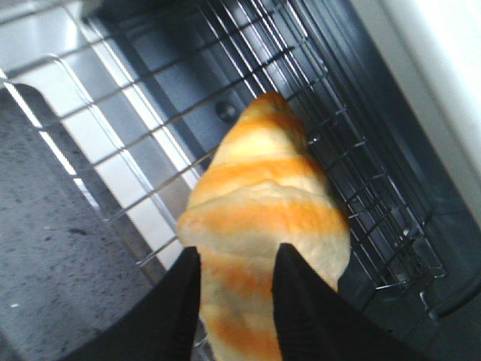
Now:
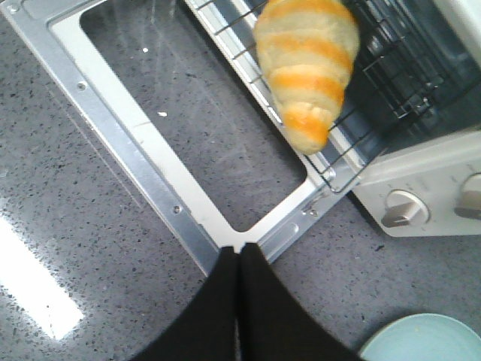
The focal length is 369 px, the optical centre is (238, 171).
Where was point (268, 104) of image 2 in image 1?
hidden
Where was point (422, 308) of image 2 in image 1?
out of view
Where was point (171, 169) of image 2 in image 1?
out of view
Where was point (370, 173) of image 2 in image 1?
out of view
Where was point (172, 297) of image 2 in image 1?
out of view
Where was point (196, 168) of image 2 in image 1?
out of view
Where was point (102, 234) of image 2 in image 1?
out of view
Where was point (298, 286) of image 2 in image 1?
out of view
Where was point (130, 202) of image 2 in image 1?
out of view
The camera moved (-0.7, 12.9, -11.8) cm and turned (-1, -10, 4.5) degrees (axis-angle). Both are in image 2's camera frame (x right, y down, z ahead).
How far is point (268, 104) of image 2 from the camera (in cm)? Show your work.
In image 1: hidden, so can't triangulate
Estimated depth ~ 33.6 cm
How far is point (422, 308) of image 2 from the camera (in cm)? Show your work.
In image 1: out of view, so can't triangulate
Estimated depth ~ 38.4 cm
